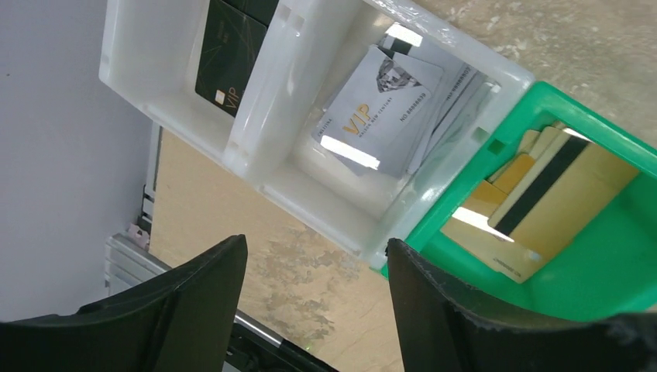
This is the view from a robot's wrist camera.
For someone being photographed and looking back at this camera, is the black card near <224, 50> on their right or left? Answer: right
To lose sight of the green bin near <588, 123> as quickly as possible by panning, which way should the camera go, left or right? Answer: left
